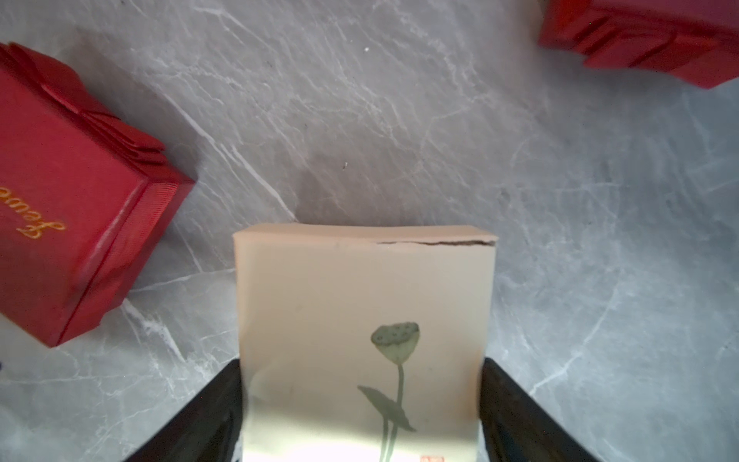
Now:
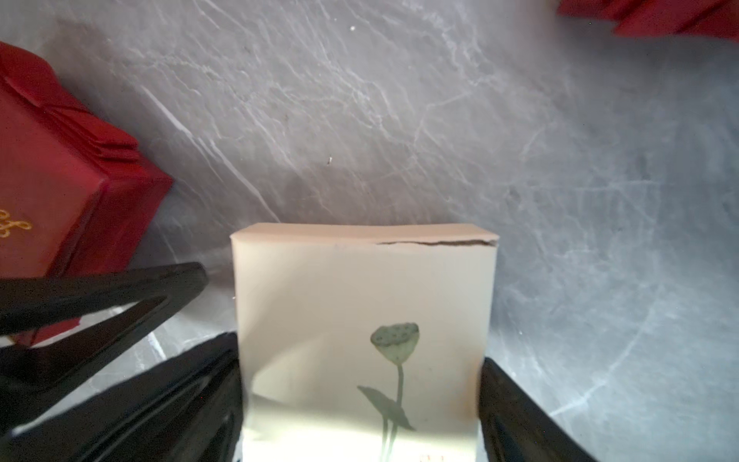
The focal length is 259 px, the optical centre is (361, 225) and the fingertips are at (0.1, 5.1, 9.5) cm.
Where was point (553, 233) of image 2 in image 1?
[537, 227]
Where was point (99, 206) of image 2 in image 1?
[134, 207]
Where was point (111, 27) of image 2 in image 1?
[134, 38]
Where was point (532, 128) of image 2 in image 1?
[519, 139]
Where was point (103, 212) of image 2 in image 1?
[136, 212]
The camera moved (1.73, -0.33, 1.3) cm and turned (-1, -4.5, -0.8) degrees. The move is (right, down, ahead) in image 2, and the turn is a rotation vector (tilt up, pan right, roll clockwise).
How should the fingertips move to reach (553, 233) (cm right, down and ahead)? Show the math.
Same point in image 1: (537, 227)
Lens distortion: small
With the camera's turn undone = (537, 227) rotated by (1, 4.5, 0.8) degrees = (568, 225)
Shift in x = 568 - 553 = 15 px
Pixels from centre = 568 - 361 = 207 px
Depth = (focal length × move right - pixels from centre × move ahead) / shift = (259 × 1.73 - 207 × 1.3) / 15 = (448.07 - 269.1) / 15 = 178.97 / 15 = 11.9 cm
Right of the camera = (x - centre x) × depth / focal length = (553 - 361) × 11.9 / 259 = 8.8 cm
Down from the camera = (y - centre y) × depth / focal length = (233 - 225) × 11.9 / 259 = 0.4 cm
Offset = (right, down, depth) - fingertips = (8.8, 0.4, 11.9) - (0.1, 5.1, 9.5) = (8.7, -4.7, 2.4) cm
Would the fingertips close on that exact spot? no
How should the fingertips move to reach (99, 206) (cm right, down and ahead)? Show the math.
Same point in image 1: (134, 207)
Lens distortion: small
With the camera's turn undone = (134, 207) rotated by (1, 4.5, 0.8) degrees = (168, 201)
Shift in x = 168 - 99 = 69 px
Pixels from centre = 168 - 361 = -193 px
Depth = (focal length × move right - pixels from centre × move ahead) / shift = (259 × 1.73 - (-193) × 1.3) / 69 = (448.07 - (-250.9)) / 69 = 698.97 / 69 = 10.1 cm
Right of the camera = (x - centre x) × depth / focal length = (99 - 361) × 10.1 / 259 = -10.2 cm
Down from the camera = (y - centre y) × depth / focal length = (206 - 225) × 10.1 / 259 = -0.7 cm
Offset = (right, down, depth) - fingertips = (-10.2, -0.7, 10.1) - (0.1, 5.1, 9.5) = (-10.3, -5.8, 0.6) cm
Would the fingertips close on that exact spot? no
